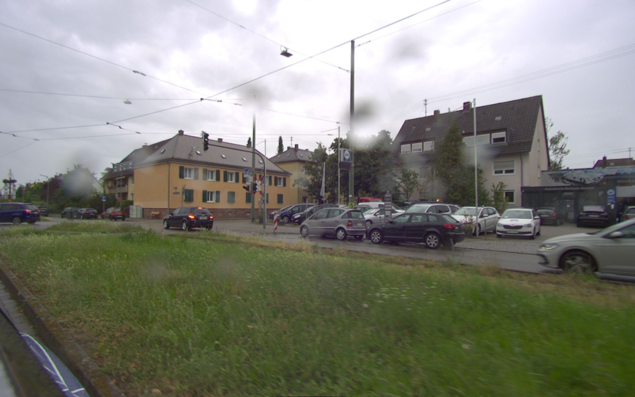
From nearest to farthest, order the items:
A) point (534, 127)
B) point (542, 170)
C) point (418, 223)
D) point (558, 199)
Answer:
point (418, 223), point (558, 199), point (534, 127), point (542, 170)

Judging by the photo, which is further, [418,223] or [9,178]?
[9,178]

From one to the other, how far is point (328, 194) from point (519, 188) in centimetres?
3825

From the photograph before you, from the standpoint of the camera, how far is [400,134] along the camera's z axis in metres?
45.3

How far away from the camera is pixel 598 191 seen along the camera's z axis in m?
27.6

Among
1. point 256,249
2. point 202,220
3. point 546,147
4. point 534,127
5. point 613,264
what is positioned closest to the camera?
point 613,264

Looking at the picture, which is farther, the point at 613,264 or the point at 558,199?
the point at 558,199

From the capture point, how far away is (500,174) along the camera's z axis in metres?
33.7

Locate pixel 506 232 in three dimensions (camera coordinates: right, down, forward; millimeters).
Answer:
(9703, 1705, 16477)

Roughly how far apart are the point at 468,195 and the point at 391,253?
2570 centimetres

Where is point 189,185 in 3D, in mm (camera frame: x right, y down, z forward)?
(-14972, -1417, 39977)

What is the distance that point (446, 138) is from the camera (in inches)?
1348

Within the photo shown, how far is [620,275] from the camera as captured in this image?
22.1 ft

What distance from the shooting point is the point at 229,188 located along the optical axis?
4442 centimetres

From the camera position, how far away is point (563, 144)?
43.5 m

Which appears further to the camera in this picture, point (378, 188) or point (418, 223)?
point (378, 188)

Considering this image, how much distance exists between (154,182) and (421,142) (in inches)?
1300

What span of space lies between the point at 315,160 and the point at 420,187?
78.0ft

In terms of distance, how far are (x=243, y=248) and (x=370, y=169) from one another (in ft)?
111

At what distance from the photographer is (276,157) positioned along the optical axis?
65.5 m

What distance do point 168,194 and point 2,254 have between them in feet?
103

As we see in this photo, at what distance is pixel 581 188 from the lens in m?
28.4

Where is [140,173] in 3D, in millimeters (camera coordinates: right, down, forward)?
(-22726, -3024, 43551)
